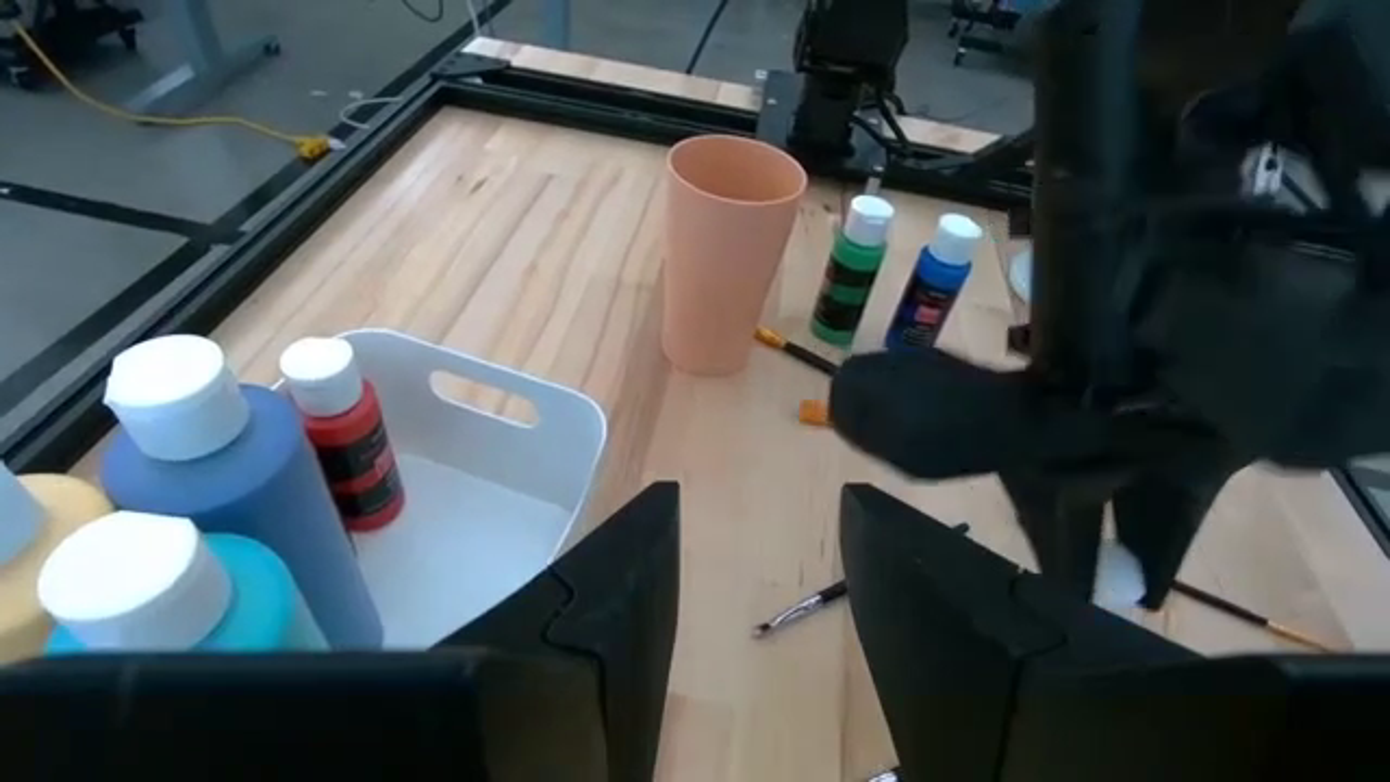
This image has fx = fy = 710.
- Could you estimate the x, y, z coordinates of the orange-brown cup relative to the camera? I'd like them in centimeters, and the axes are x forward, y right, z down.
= (41.9, 2.1, -12.9)
